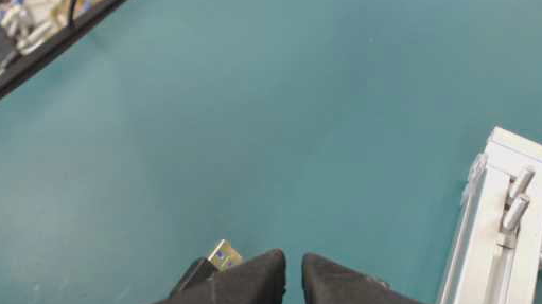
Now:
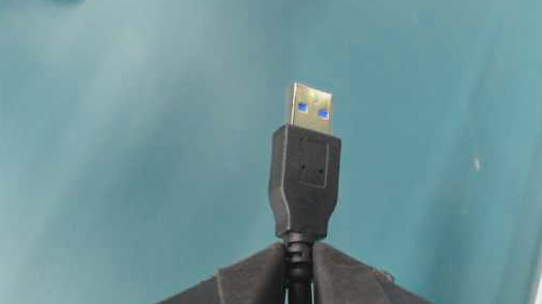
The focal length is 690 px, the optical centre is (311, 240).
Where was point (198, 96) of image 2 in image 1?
out of view
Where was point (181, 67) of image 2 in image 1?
out of view
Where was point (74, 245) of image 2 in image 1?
out of view
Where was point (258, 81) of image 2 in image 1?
out of view
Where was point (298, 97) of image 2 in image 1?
moved
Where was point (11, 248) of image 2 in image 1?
out of view
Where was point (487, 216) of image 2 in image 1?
out of view
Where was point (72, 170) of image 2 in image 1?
out of view
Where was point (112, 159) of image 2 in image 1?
out of view
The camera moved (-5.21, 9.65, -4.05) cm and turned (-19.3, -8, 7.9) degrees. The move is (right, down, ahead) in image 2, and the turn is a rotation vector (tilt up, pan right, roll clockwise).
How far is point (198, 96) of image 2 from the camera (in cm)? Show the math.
Same point in image 1: out of view, so can't triangulate
Estimated depth ~ 25.1 cm
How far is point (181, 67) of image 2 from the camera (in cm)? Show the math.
Same point in image 1: out of view, so can't triangulate
Estimated depth ~ 25.4 cm
